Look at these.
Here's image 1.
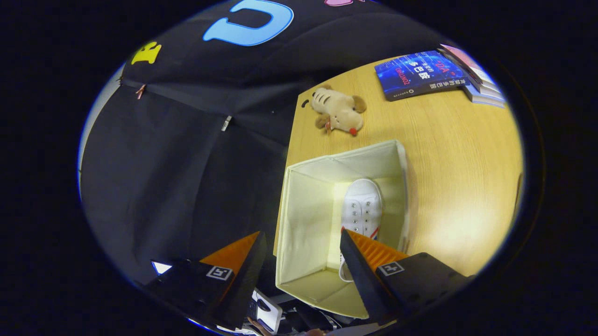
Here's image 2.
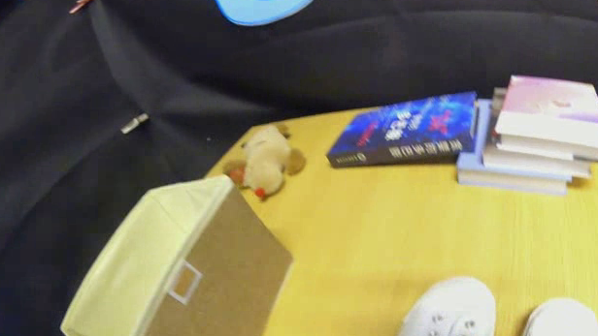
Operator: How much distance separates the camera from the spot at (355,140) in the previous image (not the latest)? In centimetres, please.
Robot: The spot at (355,140) in the previous image (not the latest) sits 38.9 cm from the camera.
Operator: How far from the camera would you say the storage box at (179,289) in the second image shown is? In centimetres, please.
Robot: Looking through the camera, the storage box at (179,289) in the second image shown is about 27.8 cm away.
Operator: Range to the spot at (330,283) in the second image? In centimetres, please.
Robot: Measured from the camera, the spot at (330,283) in the second image is 38.7 cm away.
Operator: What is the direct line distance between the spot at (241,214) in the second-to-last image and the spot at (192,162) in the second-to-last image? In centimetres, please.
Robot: The direct distance between the spot at (241,214) in the second-to-last image and the spot at (192,162) in the second-to-last image works out to 47.6 cm.
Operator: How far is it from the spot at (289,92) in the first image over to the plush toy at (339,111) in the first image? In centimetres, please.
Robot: The spot at (289,92) in the first image and the plush toy at (339,111) in the first image are 52.4 cm apart.
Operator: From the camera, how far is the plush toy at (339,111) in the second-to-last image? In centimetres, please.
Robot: Relative to the camera, the plush toy at (339,111) in the second-to-last image sits at a depth of 37.4 cm.
